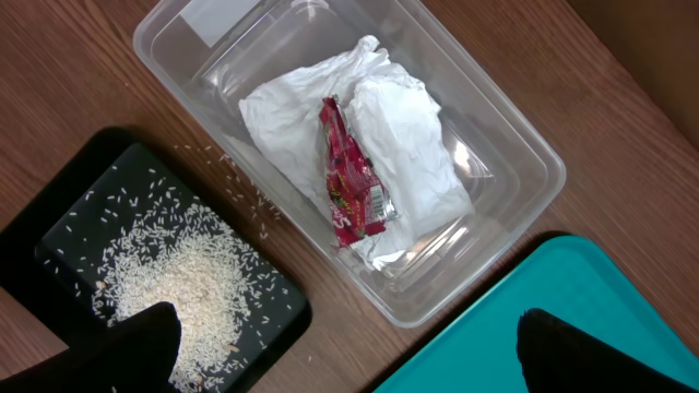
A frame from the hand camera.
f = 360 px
1. Left or right: which way must the jaws travel to line up with the teal tray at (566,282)?
Compared with the jaws, the teal tray is off to the right.
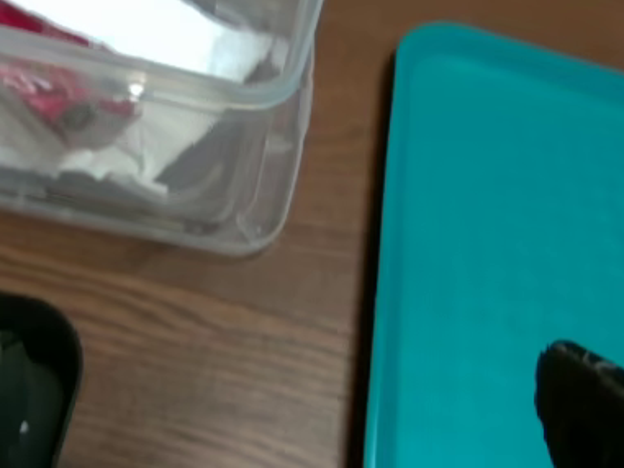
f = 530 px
2. Left or right: which way must the jaws travel to line up with the red wrapper?
Compared with the jaws, the red wrapper is off to the left.
